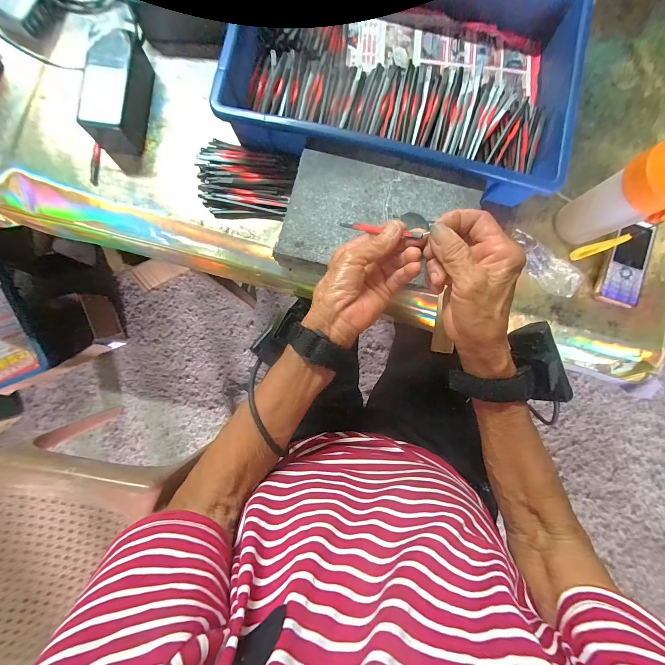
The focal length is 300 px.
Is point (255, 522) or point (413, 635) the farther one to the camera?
point (255, 522)

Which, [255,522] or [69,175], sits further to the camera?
[69,175]

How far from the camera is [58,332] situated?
735 mm

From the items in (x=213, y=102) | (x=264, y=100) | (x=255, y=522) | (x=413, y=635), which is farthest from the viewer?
(x=264, y=100)

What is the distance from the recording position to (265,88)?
38.4 cm

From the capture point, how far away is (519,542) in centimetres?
27.9

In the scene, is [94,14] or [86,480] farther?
[86,480]

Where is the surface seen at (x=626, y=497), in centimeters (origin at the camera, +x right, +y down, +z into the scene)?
(94.4, 53.0, 95.4)

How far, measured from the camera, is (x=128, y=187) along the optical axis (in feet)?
1.281

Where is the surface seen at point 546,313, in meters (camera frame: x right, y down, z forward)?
(0.302, -0.027, 0.418)

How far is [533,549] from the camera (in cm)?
26.3

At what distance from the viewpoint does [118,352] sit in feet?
2.931

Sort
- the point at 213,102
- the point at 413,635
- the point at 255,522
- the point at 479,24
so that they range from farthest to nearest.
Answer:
1. the point at 479,24
2. the point at 213,102
3. the point at 255,522
4. the point at 413,635

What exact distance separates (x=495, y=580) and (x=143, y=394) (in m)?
0.971

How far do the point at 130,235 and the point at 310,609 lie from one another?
1.526 feet

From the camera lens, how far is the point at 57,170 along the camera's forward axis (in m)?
0.381

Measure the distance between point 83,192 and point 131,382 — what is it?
0.669 meters

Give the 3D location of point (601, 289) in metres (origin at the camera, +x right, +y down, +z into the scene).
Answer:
(0.374, -0.060, 0.413)

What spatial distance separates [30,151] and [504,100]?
0.603m

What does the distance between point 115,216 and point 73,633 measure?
42.8cm

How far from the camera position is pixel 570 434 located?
0.972 metres

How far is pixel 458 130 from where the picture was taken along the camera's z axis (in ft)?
1.229

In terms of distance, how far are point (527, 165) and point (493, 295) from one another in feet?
0.958
